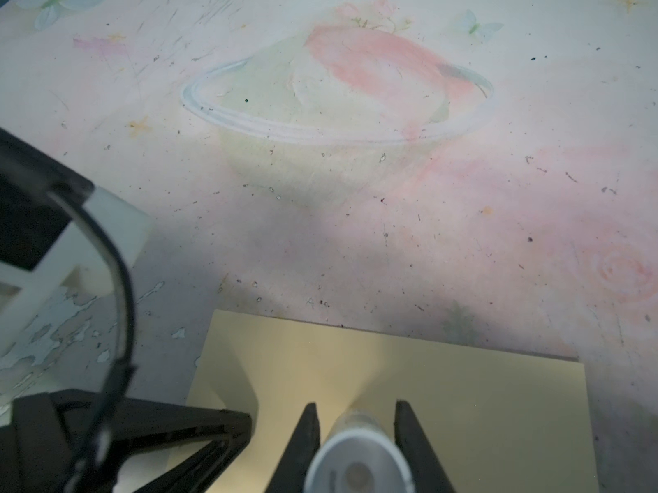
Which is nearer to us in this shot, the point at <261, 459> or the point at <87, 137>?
The point at <261, 459> is in front.
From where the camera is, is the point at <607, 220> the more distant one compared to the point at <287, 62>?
No
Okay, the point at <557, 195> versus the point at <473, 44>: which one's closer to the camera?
The point at <557, 195> is closer to the camera.
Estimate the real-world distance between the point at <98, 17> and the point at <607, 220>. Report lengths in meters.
Estimated: 0.521 meters.
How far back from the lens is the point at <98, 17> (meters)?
Depth: 0.345 meters.
